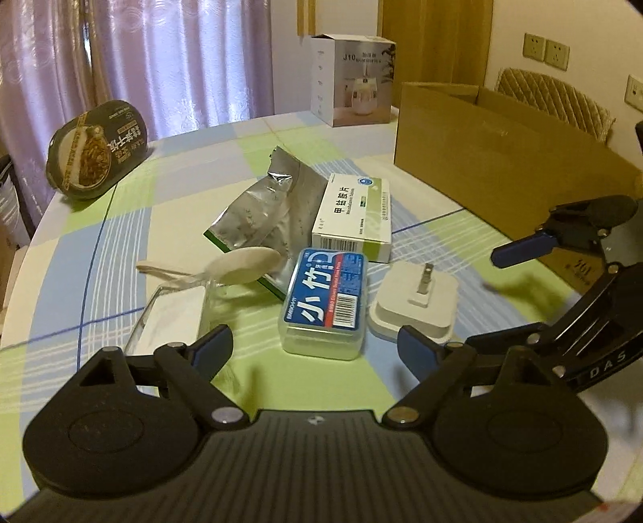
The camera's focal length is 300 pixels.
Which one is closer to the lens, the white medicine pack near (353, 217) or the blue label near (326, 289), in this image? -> blue label
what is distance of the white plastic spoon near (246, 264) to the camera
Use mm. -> 198
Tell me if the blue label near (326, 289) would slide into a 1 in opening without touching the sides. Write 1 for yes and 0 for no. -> 0
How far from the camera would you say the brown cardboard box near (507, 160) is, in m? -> 0.262
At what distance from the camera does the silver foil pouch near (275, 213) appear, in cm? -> 24.6
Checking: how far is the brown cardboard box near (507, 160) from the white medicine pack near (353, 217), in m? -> 0.182
